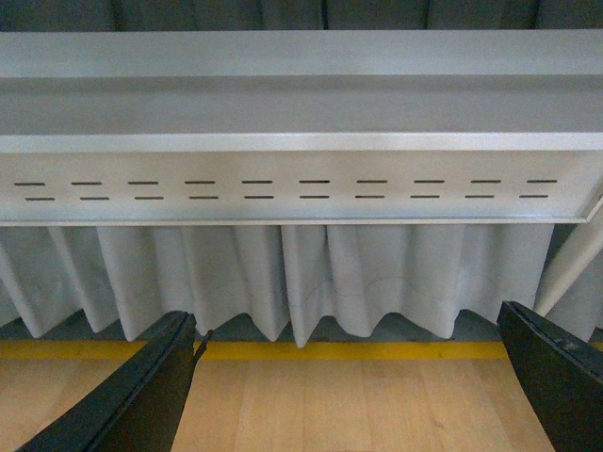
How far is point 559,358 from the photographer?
77 millimetres

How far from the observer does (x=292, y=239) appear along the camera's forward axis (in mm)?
666

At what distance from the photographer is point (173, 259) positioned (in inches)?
30.69

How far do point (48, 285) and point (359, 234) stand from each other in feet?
2.149

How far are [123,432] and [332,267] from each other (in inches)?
27.32

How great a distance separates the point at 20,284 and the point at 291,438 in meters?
0.602

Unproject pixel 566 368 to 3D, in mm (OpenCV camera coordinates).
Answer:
(54, 28, 75)

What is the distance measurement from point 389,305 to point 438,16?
0.538m

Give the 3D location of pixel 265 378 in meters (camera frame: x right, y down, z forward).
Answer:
(-0.075, 0.299, 0.758)

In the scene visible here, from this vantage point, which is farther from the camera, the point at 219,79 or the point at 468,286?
the point at 468,286

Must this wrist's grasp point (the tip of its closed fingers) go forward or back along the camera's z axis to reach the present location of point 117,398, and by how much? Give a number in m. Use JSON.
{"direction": "back", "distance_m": 0.032}

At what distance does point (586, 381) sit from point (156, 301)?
84.3 centimetres

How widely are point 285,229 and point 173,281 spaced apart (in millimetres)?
304

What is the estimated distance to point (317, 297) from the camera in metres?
0.786

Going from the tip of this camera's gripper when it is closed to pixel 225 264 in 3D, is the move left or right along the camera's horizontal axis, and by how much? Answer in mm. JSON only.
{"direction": "left", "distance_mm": 165}

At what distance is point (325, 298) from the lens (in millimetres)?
791

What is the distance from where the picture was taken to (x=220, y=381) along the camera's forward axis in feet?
2.467

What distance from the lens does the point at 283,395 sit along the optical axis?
73.0 cm

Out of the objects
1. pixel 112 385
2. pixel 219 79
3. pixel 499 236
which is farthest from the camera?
pixel 499 236

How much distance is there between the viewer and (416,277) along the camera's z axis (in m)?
0.757

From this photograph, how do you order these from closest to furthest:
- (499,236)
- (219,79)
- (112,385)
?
(112,385)
(219,79)
(499,236)

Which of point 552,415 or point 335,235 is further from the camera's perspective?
point 335,235

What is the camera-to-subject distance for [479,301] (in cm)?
76.0

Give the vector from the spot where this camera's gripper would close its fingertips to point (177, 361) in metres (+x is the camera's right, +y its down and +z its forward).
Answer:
(-0.037, 0.008, -0.014)

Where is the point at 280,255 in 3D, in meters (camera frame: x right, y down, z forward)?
(-0.042, 0.049, 0.734)

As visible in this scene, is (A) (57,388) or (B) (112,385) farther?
(A) (57,388)

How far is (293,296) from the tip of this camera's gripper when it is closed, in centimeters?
64.3
